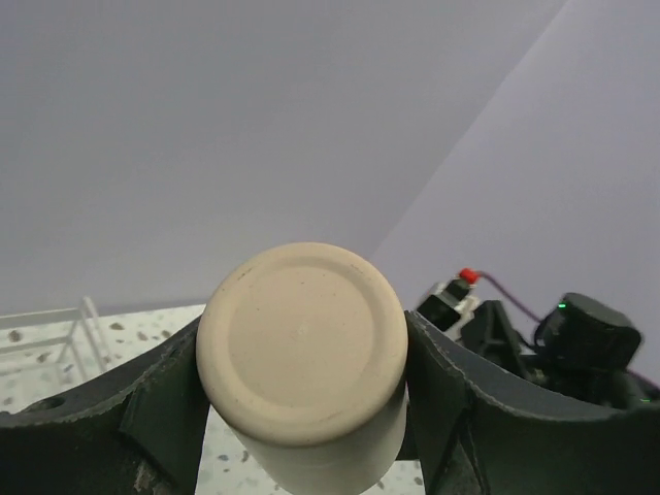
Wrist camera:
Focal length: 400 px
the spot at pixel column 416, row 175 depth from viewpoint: 944mm
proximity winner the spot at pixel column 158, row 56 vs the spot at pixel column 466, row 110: The spot at pixel column 158, row 56
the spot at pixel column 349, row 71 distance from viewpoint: 605mm
